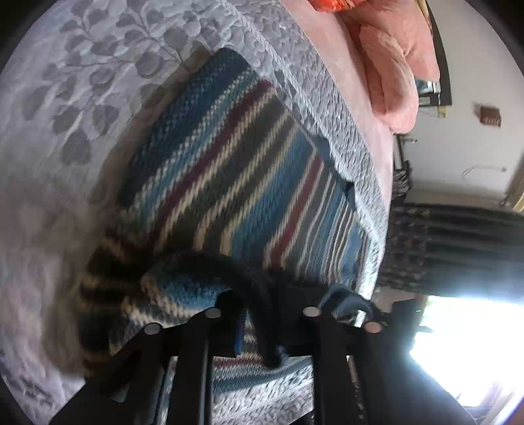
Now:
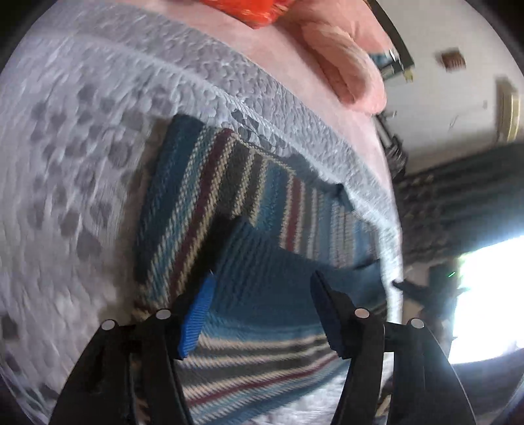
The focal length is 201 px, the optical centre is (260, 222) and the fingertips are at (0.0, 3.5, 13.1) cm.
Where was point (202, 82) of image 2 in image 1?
[256, 33]
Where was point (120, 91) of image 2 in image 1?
[172, 9]
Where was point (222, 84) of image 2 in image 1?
[274, 43]
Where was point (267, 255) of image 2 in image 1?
[271, 221]
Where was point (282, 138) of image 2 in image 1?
[312, 115]
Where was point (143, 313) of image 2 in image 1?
[115, 244]
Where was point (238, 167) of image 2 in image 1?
[268, 121]
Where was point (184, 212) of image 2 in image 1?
[199, 143]
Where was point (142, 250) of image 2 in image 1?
[139, 168]
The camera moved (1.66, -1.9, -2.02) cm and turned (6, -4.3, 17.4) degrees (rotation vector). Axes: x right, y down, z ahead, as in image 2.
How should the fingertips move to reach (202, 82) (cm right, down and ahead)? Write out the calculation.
Same point in image 1: (256, 33)
Lens distortion: too large to triangulate
Depth ≈ 20.2 cm
Right of the camera ≈ -7.4 cm
Down from the camera ≈ -17.8 cm
Offset = (right, down, depth) - fingertips = (-7.4, -17.8, 20.2) - (0.0, 3.5, 13.1) = (-7.4, -21.3, 7.1) cm
Between the fingers? no
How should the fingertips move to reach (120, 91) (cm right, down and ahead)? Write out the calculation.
Same point in image 1: (172, 9)
Lens distortion: too large to triangulate
Depth ≈ 13.2 cm
Right of the camera ≈ -14.2 cm
Down from the camera ≈ -13.3 cm
Offset = (right, down, depth) - fingertips = (-14.2, -13.3, 13.2) - (0.0, 3.5, 13.1) = (-14.2, -16.8, 0.1) cm
Between the fingers? no
